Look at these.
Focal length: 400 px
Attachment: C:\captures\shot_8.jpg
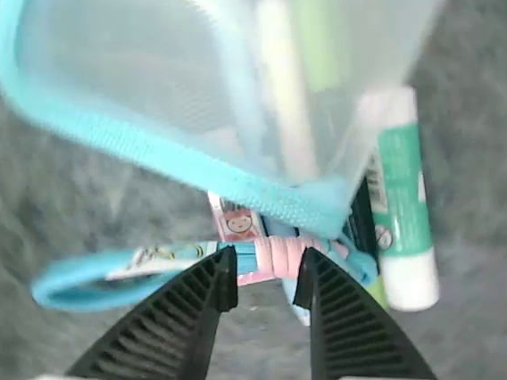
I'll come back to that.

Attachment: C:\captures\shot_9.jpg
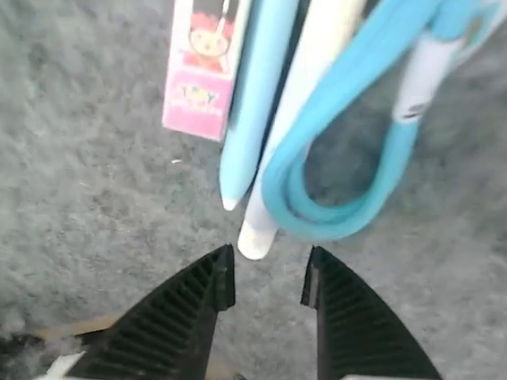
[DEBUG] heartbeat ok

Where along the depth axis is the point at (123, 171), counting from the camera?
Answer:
0.139 m
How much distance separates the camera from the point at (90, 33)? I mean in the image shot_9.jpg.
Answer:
0.116 m
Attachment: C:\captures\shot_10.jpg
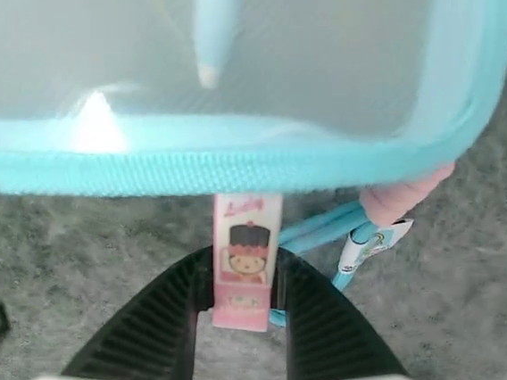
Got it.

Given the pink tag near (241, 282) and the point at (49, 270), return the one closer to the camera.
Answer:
the pink tag near (241, 282)
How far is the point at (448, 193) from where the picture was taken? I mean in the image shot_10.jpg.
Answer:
0.165 m
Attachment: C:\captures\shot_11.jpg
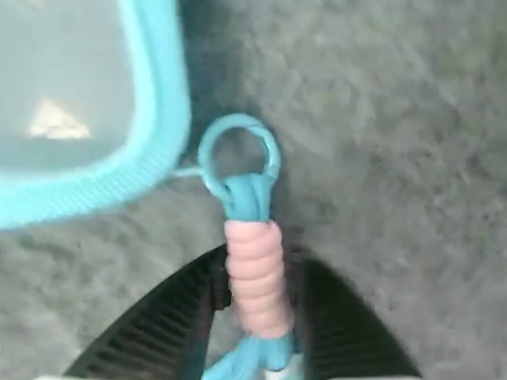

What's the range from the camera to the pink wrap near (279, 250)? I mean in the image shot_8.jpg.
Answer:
0.145 m
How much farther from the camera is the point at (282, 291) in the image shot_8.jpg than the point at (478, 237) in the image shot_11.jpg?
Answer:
0.050 m
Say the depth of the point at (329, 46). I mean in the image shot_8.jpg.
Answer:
0.149 m
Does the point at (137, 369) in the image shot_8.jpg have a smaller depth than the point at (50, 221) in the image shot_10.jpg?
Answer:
yep
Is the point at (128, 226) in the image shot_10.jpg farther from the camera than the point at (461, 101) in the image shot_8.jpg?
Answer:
yep
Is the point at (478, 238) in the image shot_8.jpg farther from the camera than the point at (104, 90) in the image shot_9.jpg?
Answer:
yep
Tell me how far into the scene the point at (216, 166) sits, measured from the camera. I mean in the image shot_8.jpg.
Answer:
0.138 m
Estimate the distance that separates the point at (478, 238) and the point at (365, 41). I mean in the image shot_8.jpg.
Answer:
0.089 m
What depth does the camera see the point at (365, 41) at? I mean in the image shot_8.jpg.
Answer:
0.148 m
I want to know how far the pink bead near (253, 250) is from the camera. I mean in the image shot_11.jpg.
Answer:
0.109 m
